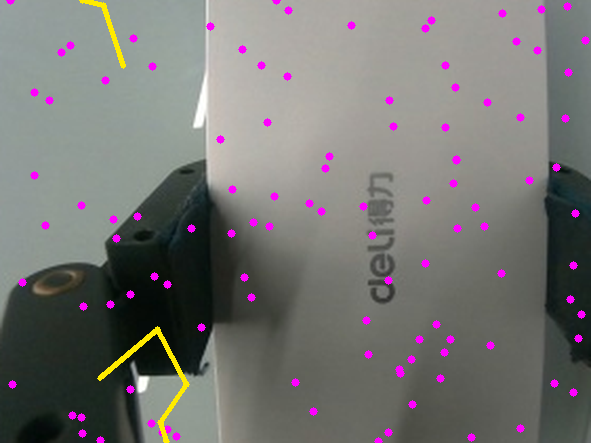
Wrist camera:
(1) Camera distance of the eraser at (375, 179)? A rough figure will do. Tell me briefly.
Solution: The depth of the eraser at (375, 179) is 8 cm.
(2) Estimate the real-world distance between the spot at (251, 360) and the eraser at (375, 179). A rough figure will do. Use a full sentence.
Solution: From the spot at (251, 360) to the eraser at (375, 179) it is 4 cm.
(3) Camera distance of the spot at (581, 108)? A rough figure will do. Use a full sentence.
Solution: The camera sees the spot at (581, 108) at a depth of 10 cm.
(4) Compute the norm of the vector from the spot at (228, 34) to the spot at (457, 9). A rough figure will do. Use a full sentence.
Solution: The spot at (228, 34) and the spot at (457, 9) are 4 cm apart.
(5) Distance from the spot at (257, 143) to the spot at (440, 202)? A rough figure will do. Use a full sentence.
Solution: The Euclidean distance from the spot at (440, 202) to the spot at (257, 143) measures 4 cm.
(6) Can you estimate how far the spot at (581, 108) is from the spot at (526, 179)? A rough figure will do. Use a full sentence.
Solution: Taking depth into account, the spot at (526, 179) and the spot at (581, 108) are 4 cm apart.
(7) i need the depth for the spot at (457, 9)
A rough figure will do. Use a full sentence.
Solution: The estimated depth of the spot at (457, 9) from the camera is 8 cm.
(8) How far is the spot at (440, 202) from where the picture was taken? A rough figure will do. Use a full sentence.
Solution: As far as I can tell, the spot at (440, 202) is 8 cm from the camera.
